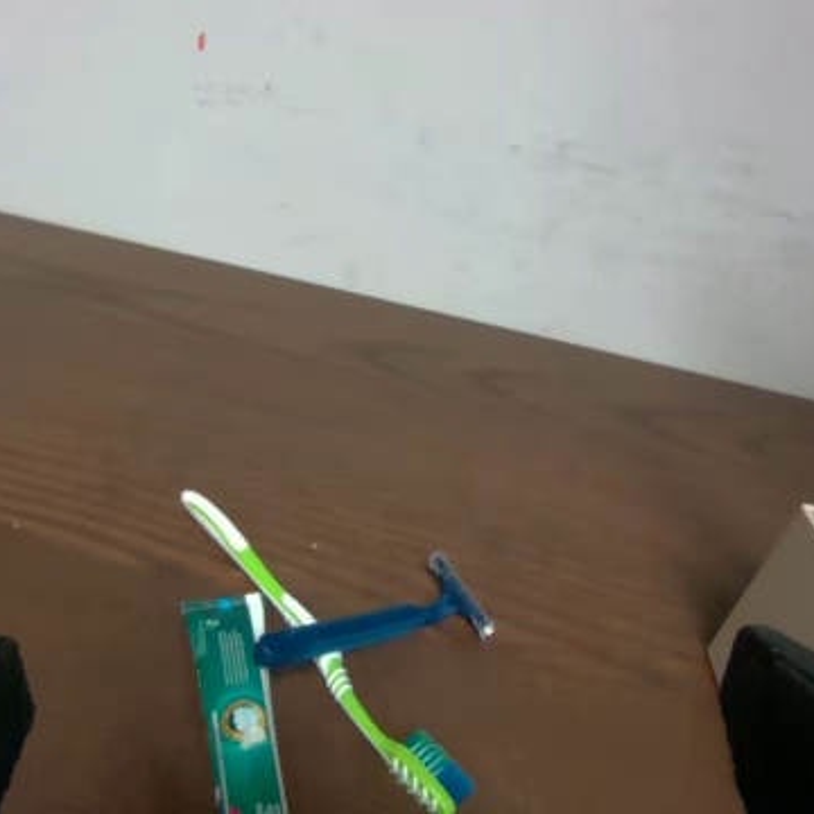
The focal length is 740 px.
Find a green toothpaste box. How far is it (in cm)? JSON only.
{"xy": [224, 620], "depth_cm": 29.3}
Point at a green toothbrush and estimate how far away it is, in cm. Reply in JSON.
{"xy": [414, 758], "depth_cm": 26.0}
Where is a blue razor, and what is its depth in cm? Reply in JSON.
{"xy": [295, 645], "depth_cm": 28.6}
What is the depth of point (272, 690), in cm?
28.1
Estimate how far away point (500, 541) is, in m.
0.39
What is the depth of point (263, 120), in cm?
55.8
